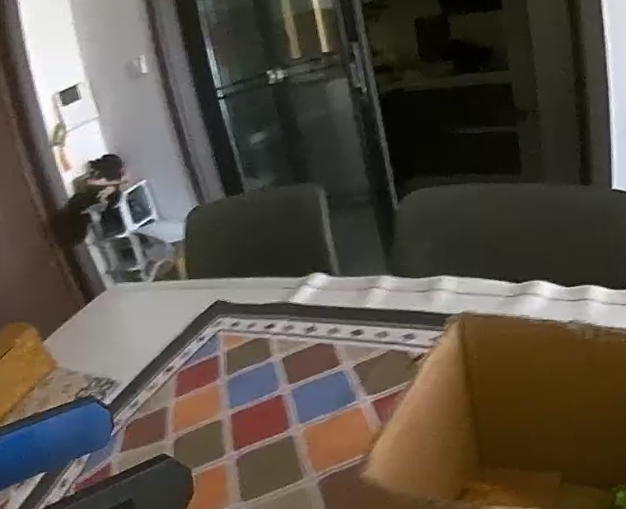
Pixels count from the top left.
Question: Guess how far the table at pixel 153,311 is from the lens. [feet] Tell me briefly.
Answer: About 3.1 feet from the camera.

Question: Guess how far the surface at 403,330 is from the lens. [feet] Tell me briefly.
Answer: About 2.0 feet from the camera.

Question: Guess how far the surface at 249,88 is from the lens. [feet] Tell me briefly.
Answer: About 6.2 feet from the camera.

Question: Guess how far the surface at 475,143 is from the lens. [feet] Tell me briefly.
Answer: About 9.3 feet from the camera.

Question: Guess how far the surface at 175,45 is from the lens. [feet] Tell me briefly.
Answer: About 6.2 feet from the camera.

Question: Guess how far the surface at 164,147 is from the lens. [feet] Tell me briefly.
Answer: About 6.8 feet from the camera.

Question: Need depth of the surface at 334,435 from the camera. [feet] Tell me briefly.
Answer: I'd estimate 1.5 feet.

